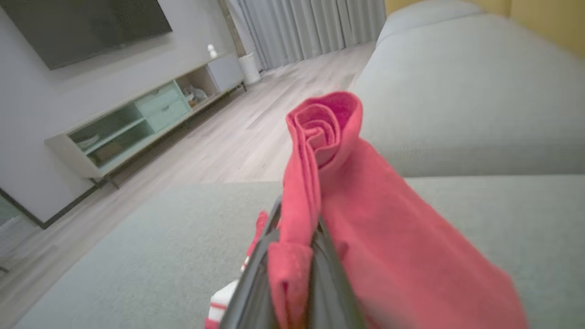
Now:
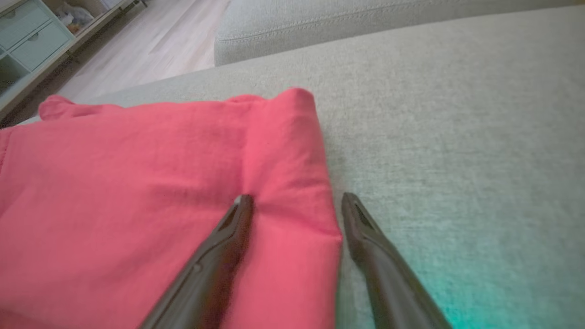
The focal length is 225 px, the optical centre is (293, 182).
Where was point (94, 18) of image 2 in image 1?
[207, 97]
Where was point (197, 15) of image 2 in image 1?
[286, 102]
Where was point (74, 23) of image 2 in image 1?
[193, 100]
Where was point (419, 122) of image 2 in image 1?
[541, 287]
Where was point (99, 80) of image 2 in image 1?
[203, 145]
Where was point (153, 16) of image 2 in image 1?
[251, 100]
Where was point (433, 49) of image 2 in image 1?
[541, 216]
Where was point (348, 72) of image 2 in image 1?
[472, 225]
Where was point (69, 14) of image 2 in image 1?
[191, 94]
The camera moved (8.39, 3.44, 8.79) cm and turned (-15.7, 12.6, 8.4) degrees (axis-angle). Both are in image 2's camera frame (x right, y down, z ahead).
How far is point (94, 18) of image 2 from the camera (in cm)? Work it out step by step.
In image 1: (207, 97)
Lens distortion: too large to triangulate
Depth by eye ≈ 183.1 cm
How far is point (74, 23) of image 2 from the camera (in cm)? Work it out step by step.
In image 1: (193, 100)
Lens distortion: too large to triangulate
Depth by eye ≈ 171.7 cm
